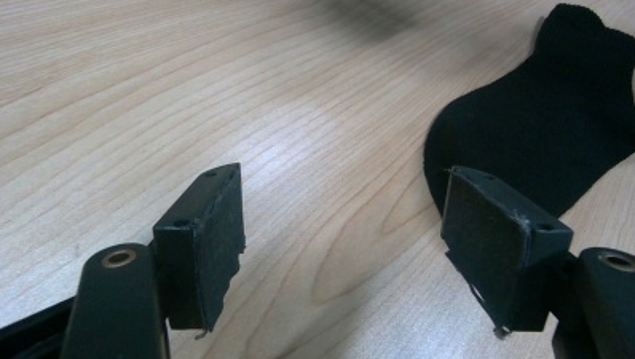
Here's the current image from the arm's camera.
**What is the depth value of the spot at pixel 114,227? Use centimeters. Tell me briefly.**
Somewhere near 11.3 cm.

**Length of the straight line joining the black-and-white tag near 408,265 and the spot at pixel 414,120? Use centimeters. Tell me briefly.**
No black-and-white tag in view, so I can't say.

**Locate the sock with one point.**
549,138

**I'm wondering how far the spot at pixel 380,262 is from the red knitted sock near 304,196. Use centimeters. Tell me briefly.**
I don't see a red knitted sock.

